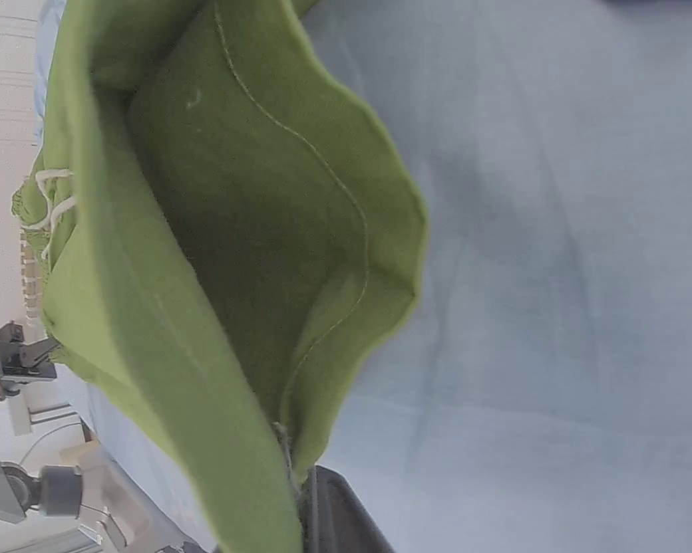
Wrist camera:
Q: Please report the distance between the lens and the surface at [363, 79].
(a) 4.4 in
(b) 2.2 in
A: a
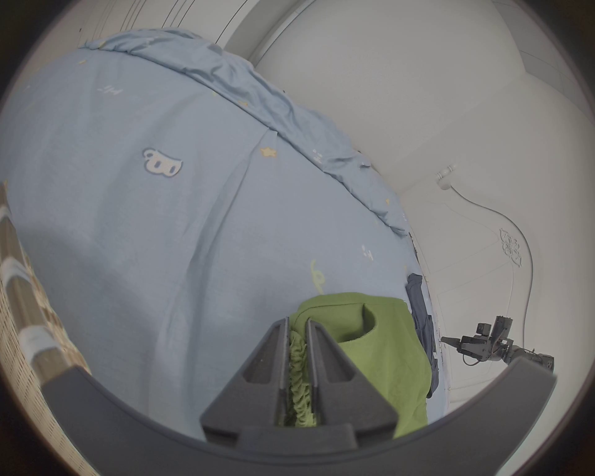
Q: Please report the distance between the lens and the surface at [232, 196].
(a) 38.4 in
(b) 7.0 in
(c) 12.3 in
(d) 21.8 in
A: b
